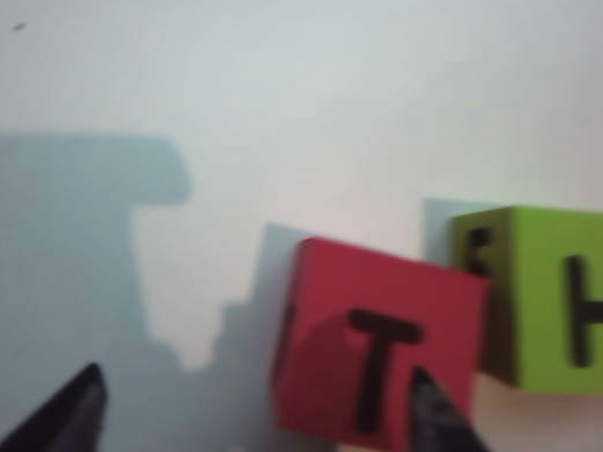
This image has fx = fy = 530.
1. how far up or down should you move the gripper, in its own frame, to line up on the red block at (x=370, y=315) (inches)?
down: 0.9 in
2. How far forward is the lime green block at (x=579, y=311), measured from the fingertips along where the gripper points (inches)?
roughly 1.8 in
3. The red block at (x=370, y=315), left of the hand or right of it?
right
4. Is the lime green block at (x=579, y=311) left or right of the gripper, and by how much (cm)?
right: 8.4 cm
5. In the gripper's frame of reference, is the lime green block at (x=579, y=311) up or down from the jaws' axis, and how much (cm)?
down: 2.4 cm
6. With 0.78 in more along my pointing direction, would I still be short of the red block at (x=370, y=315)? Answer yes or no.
yes
